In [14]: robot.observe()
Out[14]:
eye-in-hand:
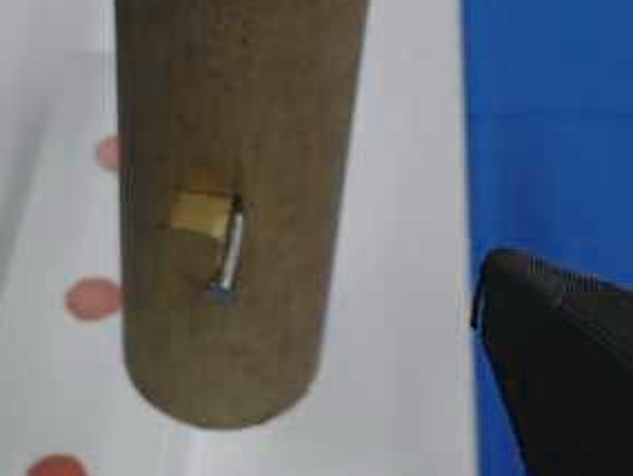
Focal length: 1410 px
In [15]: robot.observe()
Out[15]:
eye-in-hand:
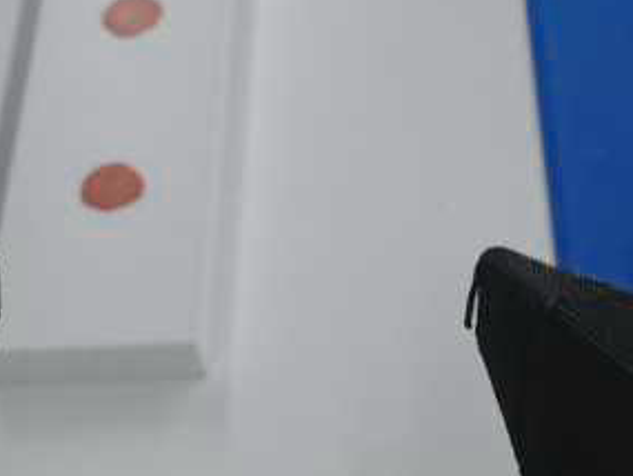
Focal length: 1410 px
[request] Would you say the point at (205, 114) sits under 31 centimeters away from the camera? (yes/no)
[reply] No
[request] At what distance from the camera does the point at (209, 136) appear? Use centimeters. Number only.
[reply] 38.1
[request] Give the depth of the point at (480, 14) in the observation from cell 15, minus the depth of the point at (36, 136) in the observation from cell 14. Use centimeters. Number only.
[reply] -7.3
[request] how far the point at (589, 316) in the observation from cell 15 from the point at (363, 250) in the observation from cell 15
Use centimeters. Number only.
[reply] 24.6
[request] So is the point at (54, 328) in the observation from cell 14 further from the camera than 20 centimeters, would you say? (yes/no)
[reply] Yes
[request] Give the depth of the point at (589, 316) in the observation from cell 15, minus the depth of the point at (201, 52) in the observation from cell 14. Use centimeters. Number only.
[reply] -8.3
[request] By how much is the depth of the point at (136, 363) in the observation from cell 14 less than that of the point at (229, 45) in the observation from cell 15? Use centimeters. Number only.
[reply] 12.1
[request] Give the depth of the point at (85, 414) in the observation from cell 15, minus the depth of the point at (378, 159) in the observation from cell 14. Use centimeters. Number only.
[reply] -13.5
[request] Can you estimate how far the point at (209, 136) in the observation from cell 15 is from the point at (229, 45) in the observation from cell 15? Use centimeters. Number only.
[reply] 3.8
